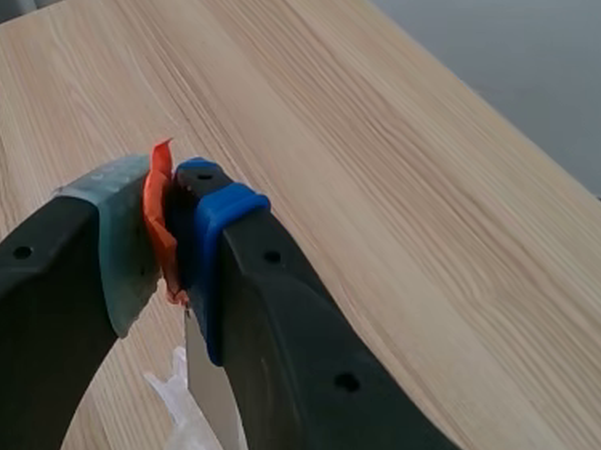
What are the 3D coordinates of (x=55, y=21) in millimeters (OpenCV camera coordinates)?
(-276, -229, 664)

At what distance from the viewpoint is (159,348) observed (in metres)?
0.448

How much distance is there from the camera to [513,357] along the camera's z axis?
0.444 m

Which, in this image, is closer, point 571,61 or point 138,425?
point 138,425

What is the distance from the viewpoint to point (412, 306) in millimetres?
466

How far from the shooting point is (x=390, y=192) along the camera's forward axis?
1.715ft

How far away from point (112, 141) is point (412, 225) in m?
0.276

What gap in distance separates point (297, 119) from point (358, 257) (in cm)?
15.2

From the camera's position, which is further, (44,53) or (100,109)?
(44,53)

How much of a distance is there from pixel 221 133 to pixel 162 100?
76 millimetres

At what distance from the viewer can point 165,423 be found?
419mm

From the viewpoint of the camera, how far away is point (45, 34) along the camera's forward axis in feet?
2.135

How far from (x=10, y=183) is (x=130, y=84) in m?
0.154

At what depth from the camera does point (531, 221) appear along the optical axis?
0.506 metres

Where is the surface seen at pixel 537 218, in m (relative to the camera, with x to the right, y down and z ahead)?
(0.181, -0.006, 0.507)

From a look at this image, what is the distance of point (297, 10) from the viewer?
66.3 centimetres

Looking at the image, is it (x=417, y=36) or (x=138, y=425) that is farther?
(x=417, y=36)

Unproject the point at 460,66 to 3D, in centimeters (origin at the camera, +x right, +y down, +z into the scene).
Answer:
(28.5, -28.6, 114.1)

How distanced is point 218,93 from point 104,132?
0.376ft

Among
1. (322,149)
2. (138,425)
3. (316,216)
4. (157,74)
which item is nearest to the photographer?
(138,425)

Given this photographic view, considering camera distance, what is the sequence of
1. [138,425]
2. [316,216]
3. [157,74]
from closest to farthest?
[138,425], [316,216], [157,74]

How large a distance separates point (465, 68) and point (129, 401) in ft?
3.011

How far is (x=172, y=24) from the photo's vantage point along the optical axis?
0.654 m
